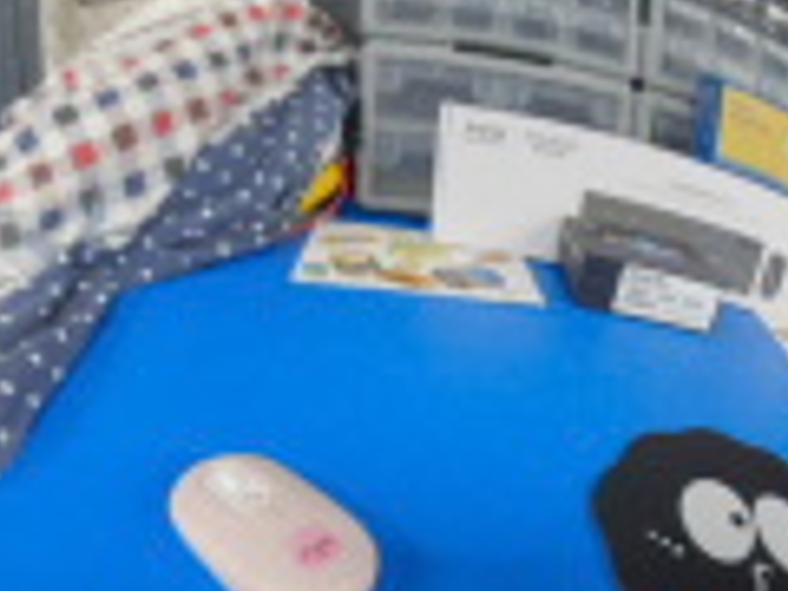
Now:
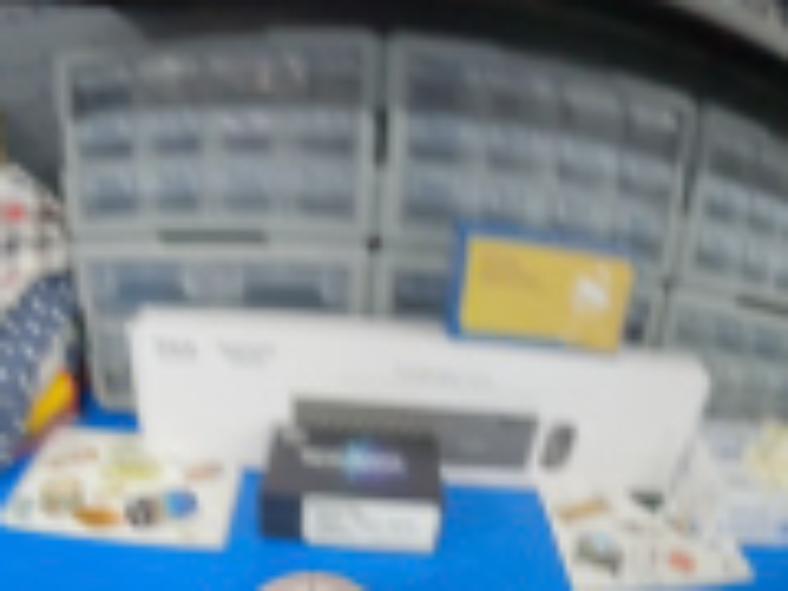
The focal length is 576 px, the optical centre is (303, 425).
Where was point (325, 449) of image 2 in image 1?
[619, 236]
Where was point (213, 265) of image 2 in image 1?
[503, 77]
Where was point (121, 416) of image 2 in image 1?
[386, 215]
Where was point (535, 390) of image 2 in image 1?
[762, 220]
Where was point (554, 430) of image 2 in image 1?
[772, 258]
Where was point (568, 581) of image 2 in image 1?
out of view
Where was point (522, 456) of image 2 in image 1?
[748, 278]
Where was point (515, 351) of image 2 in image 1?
[751, 182]
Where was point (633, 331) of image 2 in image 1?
out of view
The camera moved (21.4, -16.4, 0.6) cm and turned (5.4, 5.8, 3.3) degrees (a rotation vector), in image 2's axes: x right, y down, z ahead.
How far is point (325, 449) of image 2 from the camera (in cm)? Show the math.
Same point in image 1: (619, 236)
Lens distortion: too large to triangulate
Depth by eye ≈ 48.6 cm
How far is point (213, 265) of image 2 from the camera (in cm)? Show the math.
Same point in image 1: (503, 77)
Lens distortion: too large to triangulate
Depth by eye ≈ 51.6 cm
